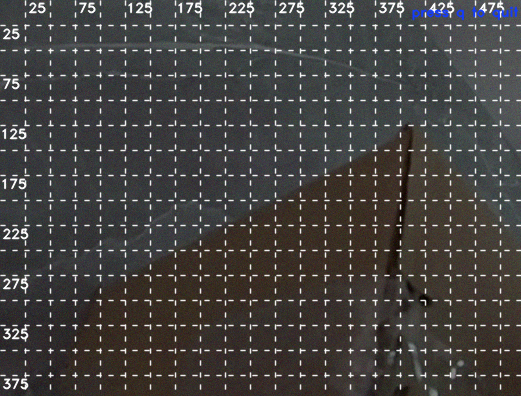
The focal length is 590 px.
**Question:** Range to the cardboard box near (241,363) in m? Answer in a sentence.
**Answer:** It's 0.124 m away.

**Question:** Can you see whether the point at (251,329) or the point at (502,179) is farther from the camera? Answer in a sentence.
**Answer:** The point at (502,179) is deeper.

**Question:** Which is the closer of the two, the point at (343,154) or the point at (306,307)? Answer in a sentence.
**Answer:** That would be the point at (306,307).

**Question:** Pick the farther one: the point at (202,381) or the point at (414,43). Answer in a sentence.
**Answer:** The point at (414,43) lies farther out.

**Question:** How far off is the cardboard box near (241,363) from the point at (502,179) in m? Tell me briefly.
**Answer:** Roughly 0.481 m.

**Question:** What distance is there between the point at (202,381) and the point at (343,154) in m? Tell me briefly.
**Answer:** Just about 0.264 m.

